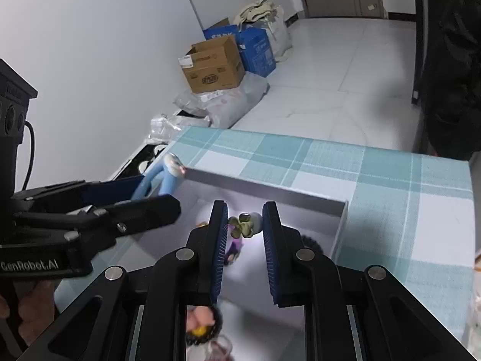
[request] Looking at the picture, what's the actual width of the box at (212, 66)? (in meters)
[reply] About 0.291 meters.
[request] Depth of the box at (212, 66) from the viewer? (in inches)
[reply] About 42.3 inches.
